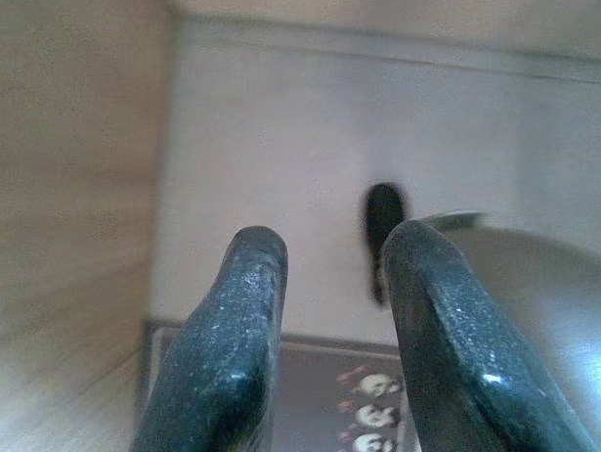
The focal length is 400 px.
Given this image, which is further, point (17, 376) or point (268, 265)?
point (17, 376)

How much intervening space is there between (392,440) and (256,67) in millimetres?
634

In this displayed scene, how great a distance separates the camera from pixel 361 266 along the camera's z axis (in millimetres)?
616

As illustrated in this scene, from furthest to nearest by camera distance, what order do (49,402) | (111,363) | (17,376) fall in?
(111,363)
(49,402)
(17,376)

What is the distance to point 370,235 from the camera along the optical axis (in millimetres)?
607

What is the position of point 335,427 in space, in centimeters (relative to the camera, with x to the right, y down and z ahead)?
(5.8, 33.0, 63.9)

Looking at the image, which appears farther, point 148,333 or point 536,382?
point 148,333

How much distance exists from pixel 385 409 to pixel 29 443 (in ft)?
1.574

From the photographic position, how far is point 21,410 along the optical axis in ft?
1.203

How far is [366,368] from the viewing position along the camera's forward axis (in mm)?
634

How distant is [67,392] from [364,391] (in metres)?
0.422

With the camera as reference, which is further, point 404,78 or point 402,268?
point 404,78

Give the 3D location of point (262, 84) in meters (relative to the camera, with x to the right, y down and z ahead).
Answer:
(-0.059, -0.219, 0.604)

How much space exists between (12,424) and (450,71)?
26.75 inches

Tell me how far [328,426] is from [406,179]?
42.0 cm

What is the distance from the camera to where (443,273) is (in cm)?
7.1

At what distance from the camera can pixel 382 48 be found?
58.1 centimetres

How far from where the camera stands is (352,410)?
63.6cm

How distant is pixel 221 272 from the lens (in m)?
0.074

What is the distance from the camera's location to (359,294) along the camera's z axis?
61.6 cm

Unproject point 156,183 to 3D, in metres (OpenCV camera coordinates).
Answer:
(-0.220, -0.066, 0.603)

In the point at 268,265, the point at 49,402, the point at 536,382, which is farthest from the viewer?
the point at 49,402

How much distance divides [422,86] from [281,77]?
8.52 inches
